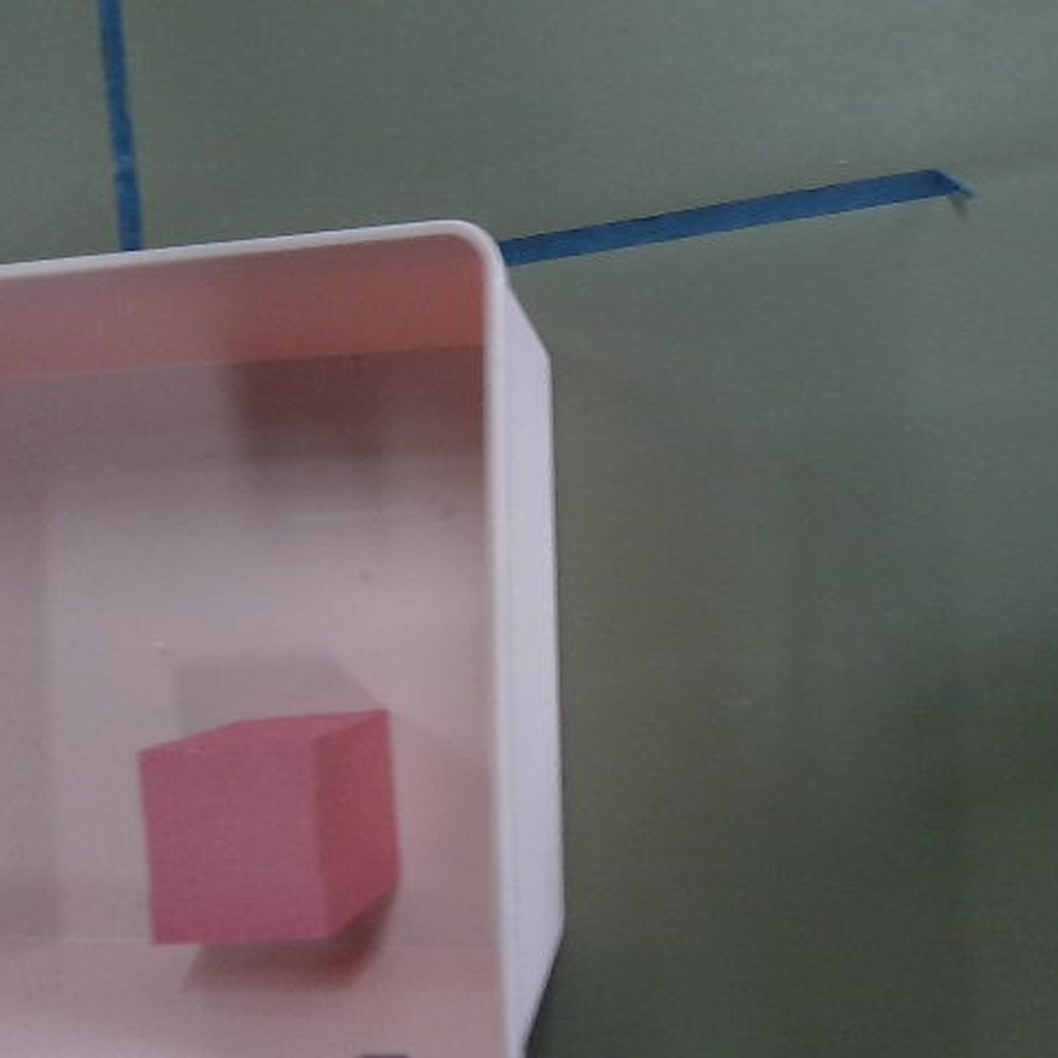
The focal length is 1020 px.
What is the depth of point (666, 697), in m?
0.368
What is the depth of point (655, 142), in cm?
37.6
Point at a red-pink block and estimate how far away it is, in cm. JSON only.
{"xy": [267, 814], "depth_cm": 31.8}
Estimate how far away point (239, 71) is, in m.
0.398
